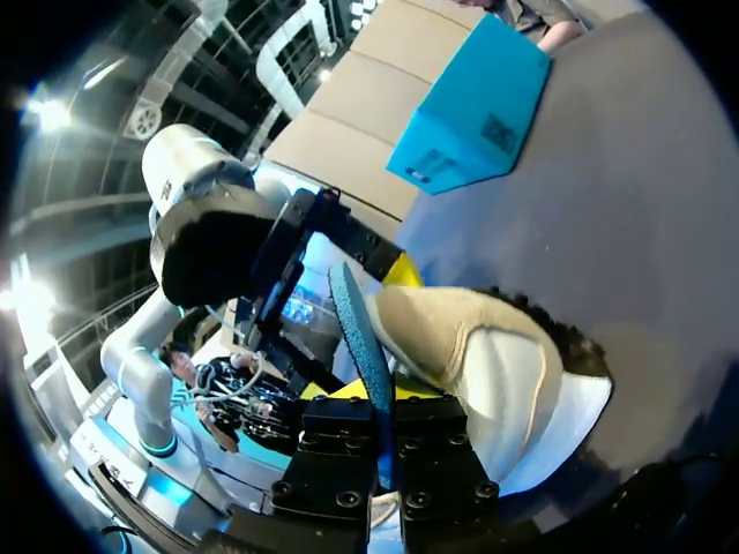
Prompt: depth of the spot at pixel [497, 244]
(A) 14.8 cm (B) 60.7 cm (C) 37.9 cm (D) 23.7 cm
Response: (D) 23.7 cm

Prompt: depth of the spot at pixel [564, 321]
(A) 12.4 cm (B) 8.3 cm
Response: (A) 12.4 cm

Prompt: depth of the spot at pixel [499, 97]
(A) 22.7 cm (B) 87.4 cm (C) 44.6 cm
Response: (A) 22.7 cm

Prompt: depth of the spot at pixel [329, 350]
(A) 226.0 cm (B) 561.6 cm (C) 356.3 cm (D) 143.4 cm
Response: (A) 226.0 cm

Prompt: depth of the spot at pixel [387, 308]
(A) 8.9 cm (B) 12.7 cm
Response: (A) 8.9 cm

Prompt: depth of the spot at pixel [543, 132]
(A) 12.7 cm (B) 20.9 cm (C) 7.7 cm (D) 4.6 cm
Response: (B) 20.9 cm

Prompt: How far away does the spot at pixel [415, 207] sit from the point where this was shot?
(A) 45.2 cm (B) 73.4 cm (C) 17.1 cm (D) 27.8 cm
Response: (B) 73.4 cm

